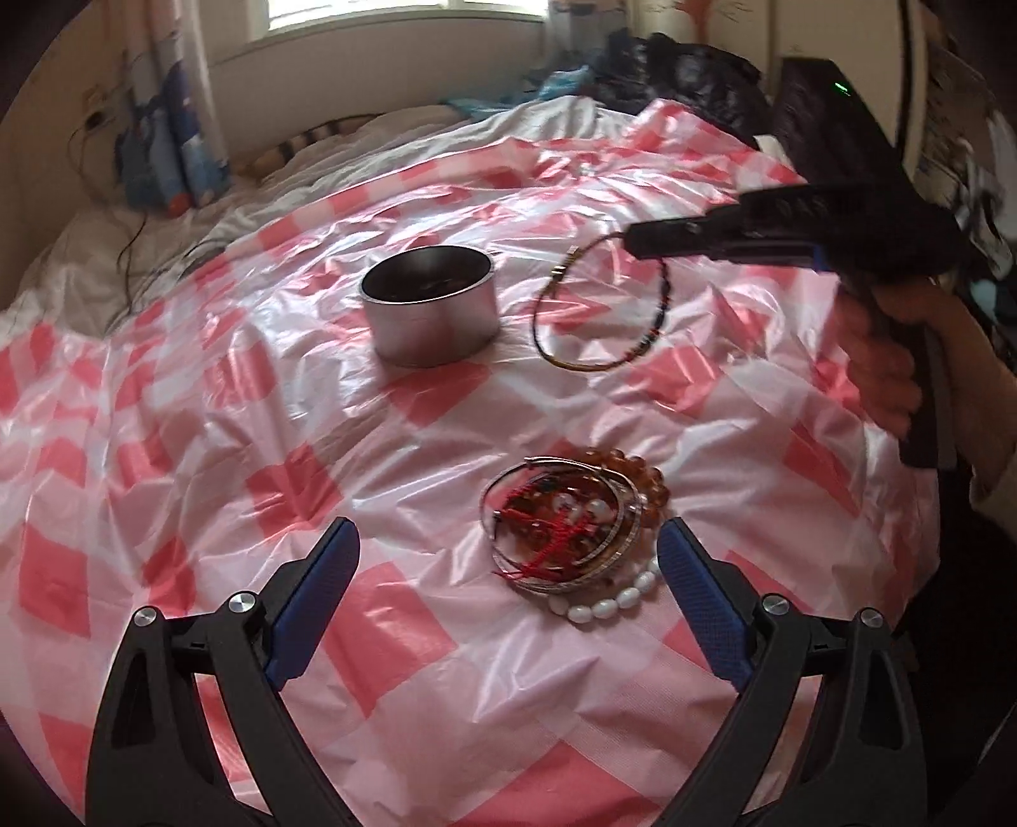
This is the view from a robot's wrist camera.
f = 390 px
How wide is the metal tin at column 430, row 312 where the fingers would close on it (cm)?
The estimated width of the metal tin at column 430, row 312 is 8.8 centimetres.
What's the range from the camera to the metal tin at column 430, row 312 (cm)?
The range from the camera to the metal tin at column 430, row 312 is 23.1 centimetres.
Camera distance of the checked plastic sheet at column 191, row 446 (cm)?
The checked plastic sheet at column 191, row 446 appears at a camera distance of 20.0 centimetres.
